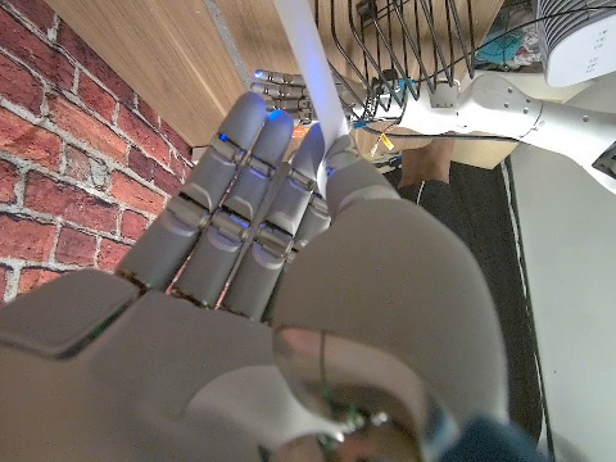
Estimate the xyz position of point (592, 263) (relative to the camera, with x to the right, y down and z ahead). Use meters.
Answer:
(1.185, 0.133, 1.368)

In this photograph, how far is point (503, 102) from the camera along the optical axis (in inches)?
20.26

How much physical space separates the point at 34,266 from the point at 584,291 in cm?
188.1

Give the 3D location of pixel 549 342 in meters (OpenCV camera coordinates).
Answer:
(1.131, 0.492, 1.497)

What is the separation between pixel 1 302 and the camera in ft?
1.10

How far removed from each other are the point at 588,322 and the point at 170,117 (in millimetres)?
1772

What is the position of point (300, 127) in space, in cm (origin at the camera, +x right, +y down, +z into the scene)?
(-1.7, -17.7, 54.1)

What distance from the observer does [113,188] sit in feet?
1.78

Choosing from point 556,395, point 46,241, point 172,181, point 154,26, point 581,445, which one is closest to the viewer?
point 46,241

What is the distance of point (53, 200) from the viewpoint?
1.351ft

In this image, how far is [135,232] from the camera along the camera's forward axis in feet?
1.99

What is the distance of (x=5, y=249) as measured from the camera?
0.34 metres

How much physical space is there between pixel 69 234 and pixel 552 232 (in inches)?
76.31

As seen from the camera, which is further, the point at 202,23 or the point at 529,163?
the point at 529,163

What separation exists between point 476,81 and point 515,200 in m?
1.58

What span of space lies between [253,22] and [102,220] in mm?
438

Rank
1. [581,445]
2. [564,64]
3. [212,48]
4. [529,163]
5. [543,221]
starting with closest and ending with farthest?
[212,48] → [564,64] → [581,445] → [543,221] → [529,163]

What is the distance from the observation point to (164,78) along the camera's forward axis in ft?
1.95

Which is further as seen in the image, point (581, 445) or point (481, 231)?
point (481, 231)

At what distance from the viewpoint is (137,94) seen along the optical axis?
63.2cm

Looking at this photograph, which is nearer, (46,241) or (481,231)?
(46,241)

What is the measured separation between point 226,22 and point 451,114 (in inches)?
16.17

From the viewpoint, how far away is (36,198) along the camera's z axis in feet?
1.27
